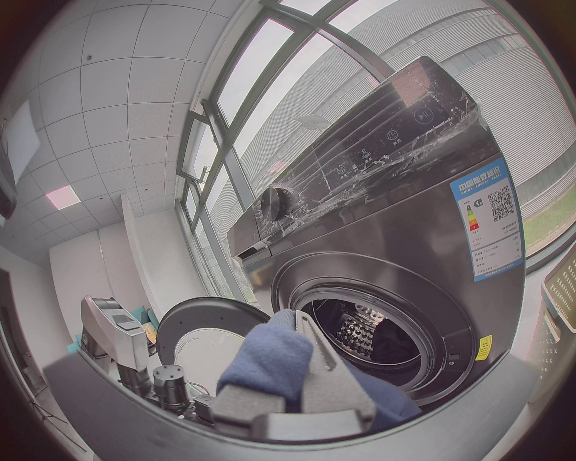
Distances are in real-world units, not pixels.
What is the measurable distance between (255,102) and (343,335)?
5.826 ft

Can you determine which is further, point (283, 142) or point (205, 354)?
point (283, 142)

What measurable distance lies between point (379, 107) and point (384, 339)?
1.664 ft

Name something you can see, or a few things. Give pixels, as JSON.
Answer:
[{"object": "blue cloth", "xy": [270, 357]}]

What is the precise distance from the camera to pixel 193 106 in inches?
62.19

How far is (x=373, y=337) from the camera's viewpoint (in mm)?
378

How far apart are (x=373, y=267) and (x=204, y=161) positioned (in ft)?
8.799

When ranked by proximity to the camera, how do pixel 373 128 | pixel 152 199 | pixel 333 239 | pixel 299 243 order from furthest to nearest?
1. pixel 152 199
2. pixel 299 243
3. pixel 333 239
4. pixel 373 128

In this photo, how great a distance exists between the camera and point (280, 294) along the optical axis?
37.6cm

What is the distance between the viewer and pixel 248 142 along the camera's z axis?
144.3cm

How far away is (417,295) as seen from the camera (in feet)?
0.503

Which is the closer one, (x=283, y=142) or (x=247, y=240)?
(x=247, y=240)

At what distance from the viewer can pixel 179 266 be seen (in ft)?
9.841

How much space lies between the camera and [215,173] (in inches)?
77.10

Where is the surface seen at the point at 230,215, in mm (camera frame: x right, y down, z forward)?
(-776, -205, 2029)

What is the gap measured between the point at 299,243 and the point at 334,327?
14.36 inches

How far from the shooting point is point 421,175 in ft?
0.380

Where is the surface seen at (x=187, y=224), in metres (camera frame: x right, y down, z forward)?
(-2.423, -0.142, 3.370)
